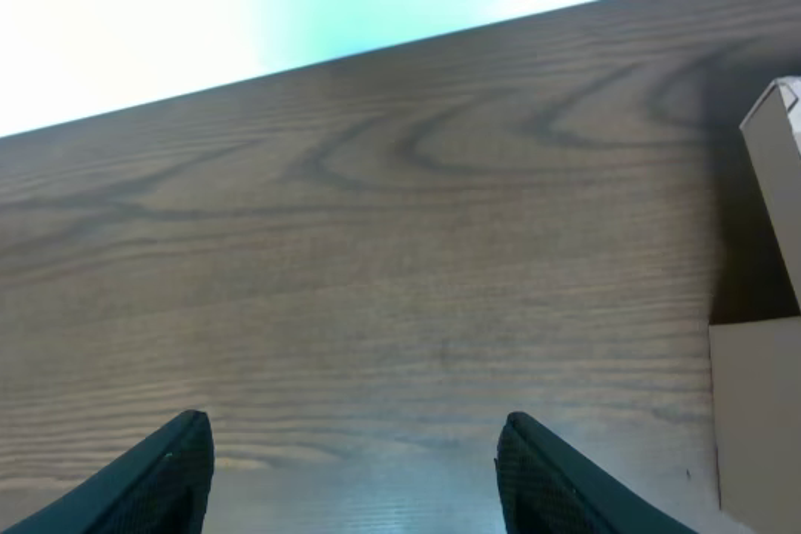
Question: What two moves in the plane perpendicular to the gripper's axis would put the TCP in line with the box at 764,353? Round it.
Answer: 26 cm to the right, 11 cm down.

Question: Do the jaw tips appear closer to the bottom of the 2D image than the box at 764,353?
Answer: Yep.

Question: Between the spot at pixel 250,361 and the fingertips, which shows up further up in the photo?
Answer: The spot at pixel 250,361.

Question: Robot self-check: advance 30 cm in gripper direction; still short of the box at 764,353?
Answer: Nope.

